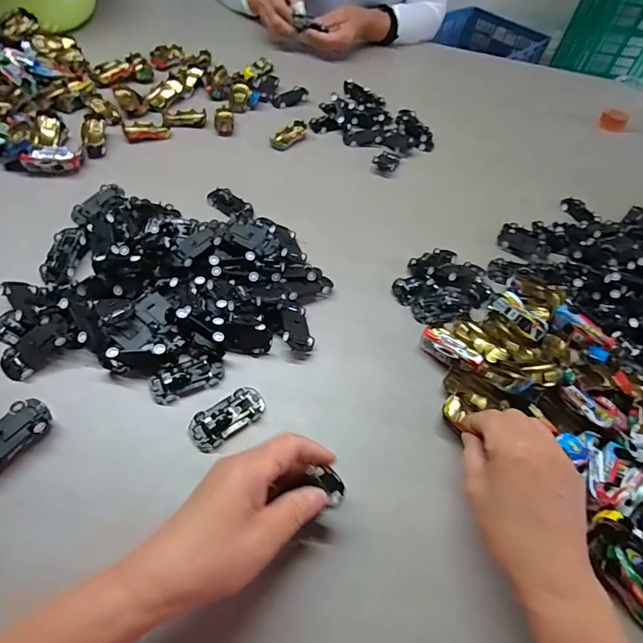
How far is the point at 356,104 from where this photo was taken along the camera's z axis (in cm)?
70.4

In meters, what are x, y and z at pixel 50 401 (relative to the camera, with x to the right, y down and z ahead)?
(-0.230, 0.068, 0.359)

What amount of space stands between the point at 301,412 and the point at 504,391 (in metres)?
0.190

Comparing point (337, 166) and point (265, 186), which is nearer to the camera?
point (265, 186)

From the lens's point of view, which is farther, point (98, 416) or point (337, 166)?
point (337, 166)

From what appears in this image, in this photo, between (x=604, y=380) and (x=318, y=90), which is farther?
(x=318, y=90)

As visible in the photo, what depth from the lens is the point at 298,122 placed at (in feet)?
2.122

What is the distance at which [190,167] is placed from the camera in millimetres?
568

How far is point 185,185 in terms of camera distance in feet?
1.780

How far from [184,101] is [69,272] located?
37.6 centimetres

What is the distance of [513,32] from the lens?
210.6 cm

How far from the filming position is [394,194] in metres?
0.613

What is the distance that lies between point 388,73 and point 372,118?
26.9cm

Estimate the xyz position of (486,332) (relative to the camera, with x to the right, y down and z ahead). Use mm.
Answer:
(175, 12, 451)

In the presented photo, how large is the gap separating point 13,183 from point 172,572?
55.6cm

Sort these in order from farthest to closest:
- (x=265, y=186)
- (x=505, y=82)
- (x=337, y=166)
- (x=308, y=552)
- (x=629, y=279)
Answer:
(x=505, y=82), (x=337, y=166), (x=265, y=186), (x=629, y=279), (x=308, y=552)

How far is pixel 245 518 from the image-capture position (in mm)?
250

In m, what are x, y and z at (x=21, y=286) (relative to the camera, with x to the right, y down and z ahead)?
(-0.295, -0.034, 0.417)

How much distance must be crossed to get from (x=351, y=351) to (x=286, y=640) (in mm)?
241

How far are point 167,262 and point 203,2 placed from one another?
796 millimetres

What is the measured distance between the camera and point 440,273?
0.491 metres

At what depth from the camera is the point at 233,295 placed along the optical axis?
410 millimetres

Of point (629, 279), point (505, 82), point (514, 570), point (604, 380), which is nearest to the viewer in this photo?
point (514, 570)
